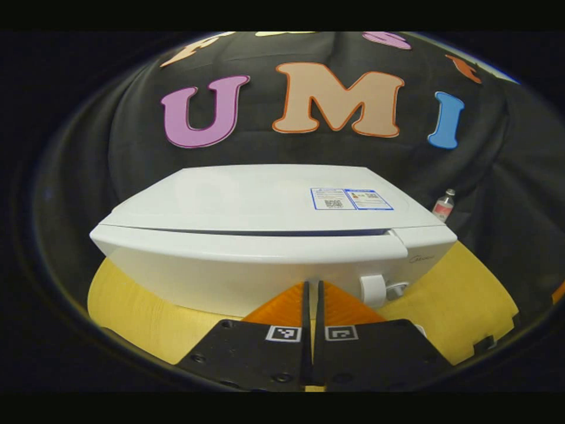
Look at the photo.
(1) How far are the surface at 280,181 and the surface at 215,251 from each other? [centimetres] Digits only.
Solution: 15.8
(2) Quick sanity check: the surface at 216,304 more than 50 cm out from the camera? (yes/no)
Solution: No.
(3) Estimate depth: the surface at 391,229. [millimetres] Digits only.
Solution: 153
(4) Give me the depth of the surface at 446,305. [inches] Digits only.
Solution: 9.4
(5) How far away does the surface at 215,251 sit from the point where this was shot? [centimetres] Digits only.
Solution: 13.6
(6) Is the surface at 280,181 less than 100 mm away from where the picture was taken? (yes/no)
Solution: No.
